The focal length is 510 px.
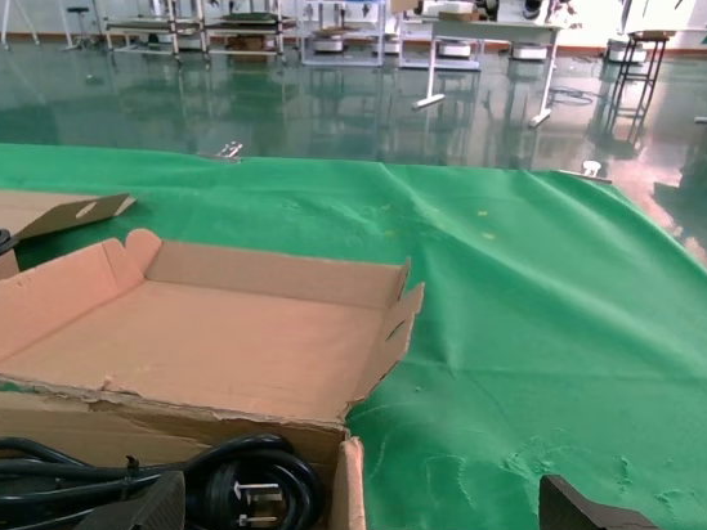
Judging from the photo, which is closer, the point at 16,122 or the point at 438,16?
the point at 438,16

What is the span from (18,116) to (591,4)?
470.6cm

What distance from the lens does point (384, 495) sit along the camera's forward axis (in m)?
0.275

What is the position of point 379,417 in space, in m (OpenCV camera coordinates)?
(0.017, 0.098, 0.323)

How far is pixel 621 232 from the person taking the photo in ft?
1.805

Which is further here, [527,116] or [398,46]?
[398,46]

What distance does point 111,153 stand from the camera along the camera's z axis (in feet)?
2.498

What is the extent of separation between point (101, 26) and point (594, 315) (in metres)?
5.986

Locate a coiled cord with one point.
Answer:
(126, 483)

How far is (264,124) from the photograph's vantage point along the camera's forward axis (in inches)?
129.51

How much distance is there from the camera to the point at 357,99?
12.304 feet

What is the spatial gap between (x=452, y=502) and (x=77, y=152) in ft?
2.462

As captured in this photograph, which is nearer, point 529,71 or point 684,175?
point 684,175

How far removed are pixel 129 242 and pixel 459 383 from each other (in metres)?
0.313

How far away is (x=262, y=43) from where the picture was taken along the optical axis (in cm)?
501.8

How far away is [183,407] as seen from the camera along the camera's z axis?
28.0 centimetres

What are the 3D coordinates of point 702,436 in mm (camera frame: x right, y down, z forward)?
(217, 107, 310)

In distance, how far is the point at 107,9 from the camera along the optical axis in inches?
202.30
